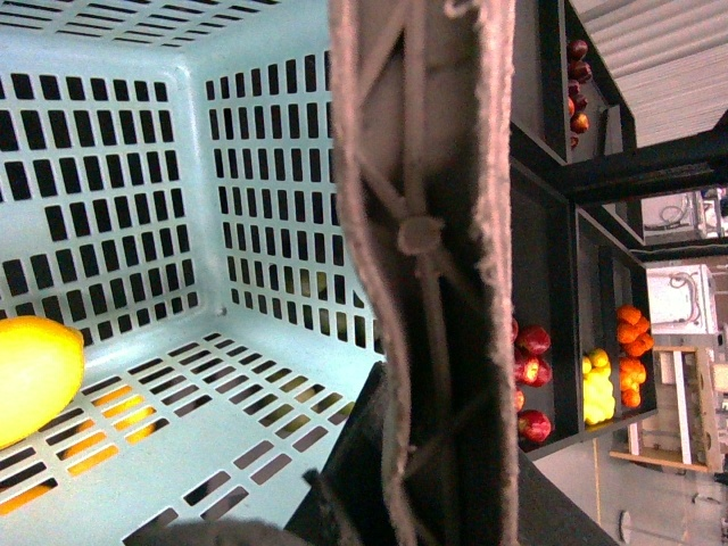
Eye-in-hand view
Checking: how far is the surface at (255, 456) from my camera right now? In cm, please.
About 23.0 cm

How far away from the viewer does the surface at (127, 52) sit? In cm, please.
About 26.9 cm

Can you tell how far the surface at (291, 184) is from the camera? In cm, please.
About 27.6 cm

